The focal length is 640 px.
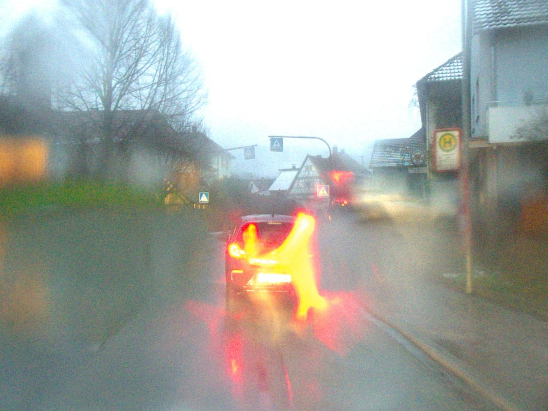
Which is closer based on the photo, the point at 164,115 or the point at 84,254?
the point at 84,254

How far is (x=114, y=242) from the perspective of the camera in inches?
852

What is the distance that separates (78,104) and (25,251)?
12.6m

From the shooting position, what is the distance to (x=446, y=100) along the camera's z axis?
34238 mm

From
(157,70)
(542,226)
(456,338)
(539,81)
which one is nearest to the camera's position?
(456,338)

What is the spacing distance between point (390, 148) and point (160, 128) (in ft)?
149

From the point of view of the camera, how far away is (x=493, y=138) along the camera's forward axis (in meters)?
19.1

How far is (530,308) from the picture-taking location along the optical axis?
9556 mm

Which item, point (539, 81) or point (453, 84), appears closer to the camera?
point (539, 81)

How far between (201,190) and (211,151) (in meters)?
9.30

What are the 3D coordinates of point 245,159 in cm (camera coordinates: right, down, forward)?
(-228, -345, 5040)

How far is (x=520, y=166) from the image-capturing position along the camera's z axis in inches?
790

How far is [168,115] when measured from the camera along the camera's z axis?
84.9ft

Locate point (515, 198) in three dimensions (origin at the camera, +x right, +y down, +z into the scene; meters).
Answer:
(7.45, -0.20, 20.13)

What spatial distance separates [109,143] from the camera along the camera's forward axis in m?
26.1

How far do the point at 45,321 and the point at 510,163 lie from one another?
15.7 meters

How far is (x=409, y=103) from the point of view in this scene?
35.0 meters

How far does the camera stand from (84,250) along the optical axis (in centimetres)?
1830

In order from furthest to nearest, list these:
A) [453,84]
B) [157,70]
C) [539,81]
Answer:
1. [453,84]
2. [157,70]
3. [539,81]

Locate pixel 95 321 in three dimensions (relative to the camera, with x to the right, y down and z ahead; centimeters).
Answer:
(-244, 150, 867)

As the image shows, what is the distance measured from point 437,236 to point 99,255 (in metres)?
12.7

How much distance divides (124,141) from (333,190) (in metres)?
18.9

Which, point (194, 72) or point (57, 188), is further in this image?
point (57, 188)
